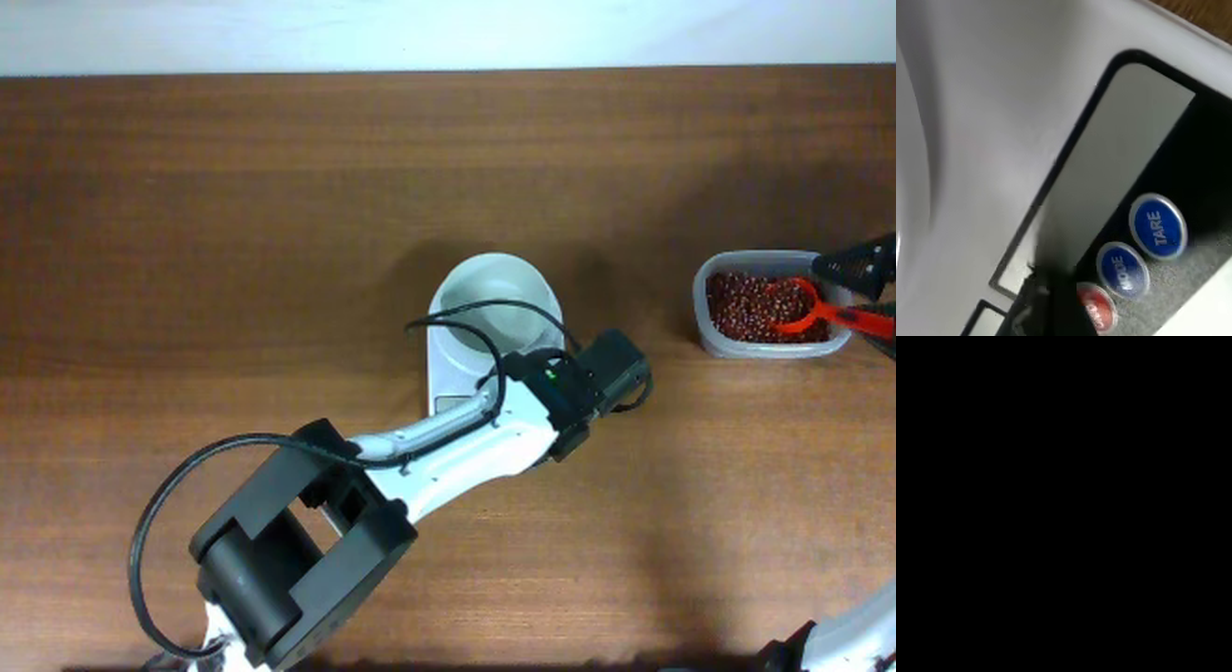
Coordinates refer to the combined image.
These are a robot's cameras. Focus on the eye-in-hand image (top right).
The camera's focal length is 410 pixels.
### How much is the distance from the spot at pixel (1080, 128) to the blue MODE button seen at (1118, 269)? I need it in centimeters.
3.3 centimeters

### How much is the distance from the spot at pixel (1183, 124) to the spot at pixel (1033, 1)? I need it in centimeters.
3.5 centimeters

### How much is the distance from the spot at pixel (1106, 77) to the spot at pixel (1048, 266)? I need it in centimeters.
4.7 centimeters

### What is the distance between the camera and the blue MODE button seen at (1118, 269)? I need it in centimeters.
9.0 centimeters, roughly.

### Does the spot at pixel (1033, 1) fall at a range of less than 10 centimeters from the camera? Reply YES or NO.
YES

